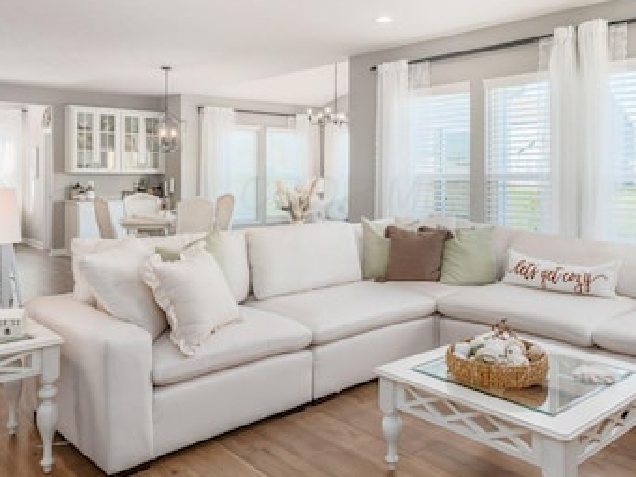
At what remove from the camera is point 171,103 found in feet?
31.6

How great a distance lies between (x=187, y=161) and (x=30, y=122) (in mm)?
2743

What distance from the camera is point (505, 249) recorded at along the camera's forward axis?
14.1 feet

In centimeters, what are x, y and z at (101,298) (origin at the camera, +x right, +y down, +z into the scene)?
(-98, 27, 283)

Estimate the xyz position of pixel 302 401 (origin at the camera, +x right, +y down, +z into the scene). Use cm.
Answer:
(-7, 85, 324)

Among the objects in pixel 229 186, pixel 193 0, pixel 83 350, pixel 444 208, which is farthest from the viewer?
pixel 229 186

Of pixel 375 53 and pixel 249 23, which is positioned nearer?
pixel 249 23

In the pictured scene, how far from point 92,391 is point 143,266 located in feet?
2.01

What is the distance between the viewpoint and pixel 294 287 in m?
3.92

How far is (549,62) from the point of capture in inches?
174

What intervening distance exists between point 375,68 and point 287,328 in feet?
11.6

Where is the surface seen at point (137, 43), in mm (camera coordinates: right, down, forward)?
(-1747, -1907, 5791)

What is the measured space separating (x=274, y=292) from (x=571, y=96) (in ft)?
8.61

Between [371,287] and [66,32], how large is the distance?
3628 mm

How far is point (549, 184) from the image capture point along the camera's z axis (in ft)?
14.9

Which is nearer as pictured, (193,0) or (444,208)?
(193,0)

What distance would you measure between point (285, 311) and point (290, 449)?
34.3 inches

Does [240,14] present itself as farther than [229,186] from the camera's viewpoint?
No

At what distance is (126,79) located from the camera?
26.3 feet

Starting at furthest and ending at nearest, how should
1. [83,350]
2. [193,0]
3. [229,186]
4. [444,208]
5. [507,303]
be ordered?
[229,186], [444,208], [193,0], [507,303], [83,350]

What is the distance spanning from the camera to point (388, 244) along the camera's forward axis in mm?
4425

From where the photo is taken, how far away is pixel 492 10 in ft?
14.5

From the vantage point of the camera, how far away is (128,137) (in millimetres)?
9547
